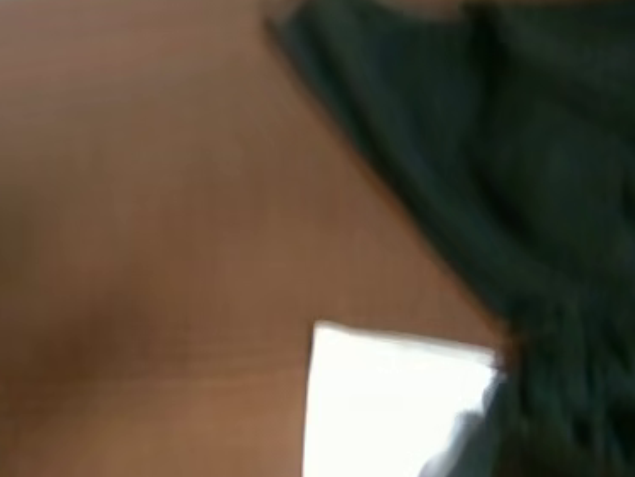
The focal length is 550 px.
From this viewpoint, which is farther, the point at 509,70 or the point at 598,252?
the point at 509,70

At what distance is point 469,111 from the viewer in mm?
415

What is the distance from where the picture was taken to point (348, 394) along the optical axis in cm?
30.4

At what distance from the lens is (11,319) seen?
12.51 inches

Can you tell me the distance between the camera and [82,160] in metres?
0.39

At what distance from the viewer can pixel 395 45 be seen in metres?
0.45

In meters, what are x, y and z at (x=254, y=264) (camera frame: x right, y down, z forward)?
(-0.040, 0.017, 0.347)

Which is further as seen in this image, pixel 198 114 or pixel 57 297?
pixel 198 114

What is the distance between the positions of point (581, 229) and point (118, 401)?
0.27m

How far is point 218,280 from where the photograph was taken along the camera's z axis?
0.34 metres

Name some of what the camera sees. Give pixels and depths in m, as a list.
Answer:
- dark cloth (547, 189): 0.336 m

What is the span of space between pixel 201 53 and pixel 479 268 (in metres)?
0.28

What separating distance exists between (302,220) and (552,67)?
0.620ft

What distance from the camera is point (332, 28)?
0.44 meters

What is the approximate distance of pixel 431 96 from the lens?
0.43 metres

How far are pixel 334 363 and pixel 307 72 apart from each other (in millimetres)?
241

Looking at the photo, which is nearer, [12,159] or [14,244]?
[14,244]

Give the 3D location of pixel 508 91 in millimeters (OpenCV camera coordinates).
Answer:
(126, -99, 393)
